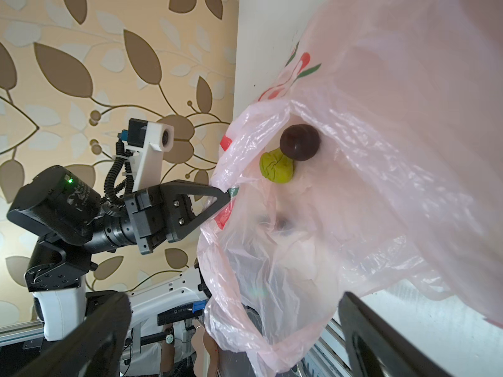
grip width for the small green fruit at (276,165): 2.5in
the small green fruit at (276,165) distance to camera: 15.4in
